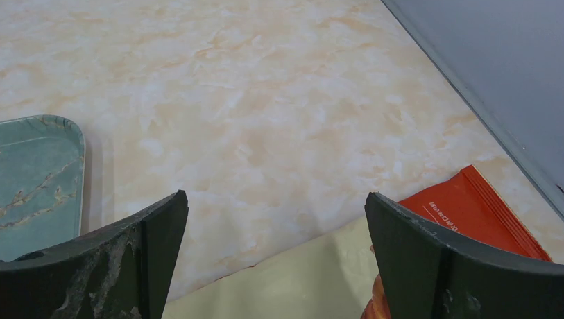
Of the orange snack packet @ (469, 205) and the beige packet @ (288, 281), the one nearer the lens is the beige packet.
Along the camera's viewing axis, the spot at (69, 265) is 66 mm out.
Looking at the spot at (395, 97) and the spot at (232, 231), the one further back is the spot at (395, 97).
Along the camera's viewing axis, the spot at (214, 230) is 218 mm out.
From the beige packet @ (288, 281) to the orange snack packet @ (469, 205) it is 140 mm.
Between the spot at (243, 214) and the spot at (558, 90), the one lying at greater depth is the spot at (558, 90).
